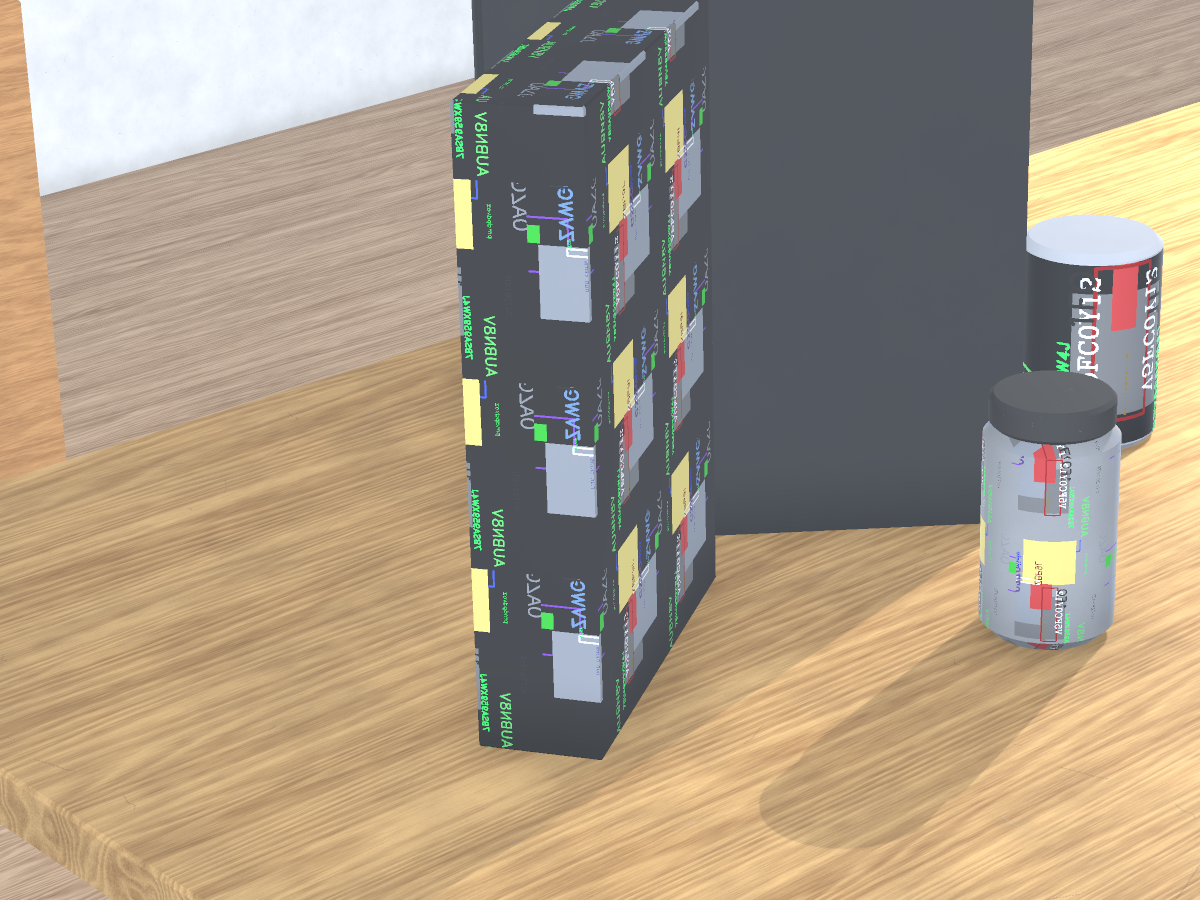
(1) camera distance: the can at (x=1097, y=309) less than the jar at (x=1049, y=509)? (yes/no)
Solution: no
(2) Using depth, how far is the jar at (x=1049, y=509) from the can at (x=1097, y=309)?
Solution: Close to 0.24 m.
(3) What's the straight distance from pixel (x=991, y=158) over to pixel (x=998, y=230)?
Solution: Just about 0.04 m.
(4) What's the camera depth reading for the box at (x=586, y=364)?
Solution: Depth: 1.23 m.
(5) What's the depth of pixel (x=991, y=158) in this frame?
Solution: Its depth is about 1.45 m.
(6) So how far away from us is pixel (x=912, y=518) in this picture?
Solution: Approximately 1.52 m.
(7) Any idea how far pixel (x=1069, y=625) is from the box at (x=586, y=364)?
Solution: They're about 0.29 m apart.
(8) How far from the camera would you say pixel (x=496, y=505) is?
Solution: I'd estimate 1.27 m.
